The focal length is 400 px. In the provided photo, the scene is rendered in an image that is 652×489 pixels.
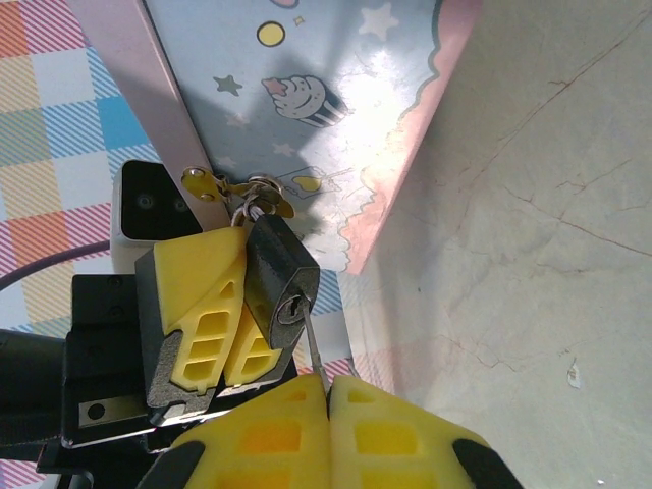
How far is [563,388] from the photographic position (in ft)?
0.457

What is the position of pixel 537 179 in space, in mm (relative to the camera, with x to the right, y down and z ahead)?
(72, -22, 132)

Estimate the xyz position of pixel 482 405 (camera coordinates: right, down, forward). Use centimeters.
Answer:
(8.4, 8.3, 20.7)

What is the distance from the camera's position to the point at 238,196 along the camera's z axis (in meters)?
0.135

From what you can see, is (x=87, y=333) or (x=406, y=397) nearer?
(x=87, y=333)

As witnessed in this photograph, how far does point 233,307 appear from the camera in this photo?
0.437 ft

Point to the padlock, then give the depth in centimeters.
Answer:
(277,280), 11.3 centimeters

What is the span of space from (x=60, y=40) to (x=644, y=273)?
84.2cm

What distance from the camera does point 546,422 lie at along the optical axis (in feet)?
0.505

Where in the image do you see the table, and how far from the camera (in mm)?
(530, 255), 144 mm

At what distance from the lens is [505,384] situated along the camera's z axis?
0.178m

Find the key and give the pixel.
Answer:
[315,351]

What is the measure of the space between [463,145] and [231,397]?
0.149 m

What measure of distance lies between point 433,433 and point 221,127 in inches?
3.52

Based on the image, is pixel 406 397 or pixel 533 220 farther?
pixel 406 397

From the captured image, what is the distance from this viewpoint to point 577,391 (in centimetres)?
13.3

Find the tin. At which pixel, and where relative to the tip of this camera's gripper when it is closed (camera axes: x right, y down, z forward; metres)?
[336,102], offset (0.003, -0.072, 0.011)

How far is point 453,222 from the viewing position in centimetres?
19.9

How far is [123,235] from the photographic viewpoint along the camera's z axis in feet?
0.644

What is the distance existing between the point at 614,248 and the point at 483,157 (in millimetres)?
67

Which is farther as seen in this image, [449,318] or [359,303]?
[359,303]
